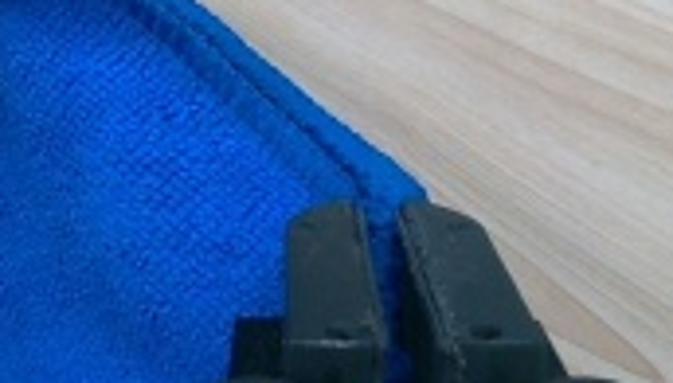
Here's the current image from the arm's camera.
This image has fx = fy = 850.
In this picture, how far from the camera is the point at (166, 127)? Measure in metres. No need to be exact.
0.12 m.
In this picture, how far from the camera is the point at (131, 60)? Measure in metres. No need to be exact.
0.12 m.
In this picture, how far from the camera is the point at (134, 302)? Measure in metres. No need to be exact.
0.11 m.
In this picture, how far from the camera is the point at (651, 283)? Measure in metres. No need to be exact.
0.21 m.
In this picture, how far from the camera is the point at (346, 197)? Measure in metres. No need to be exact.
0.11 m.
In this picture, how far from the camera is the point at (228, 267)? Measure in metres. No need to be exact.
0.11 m.
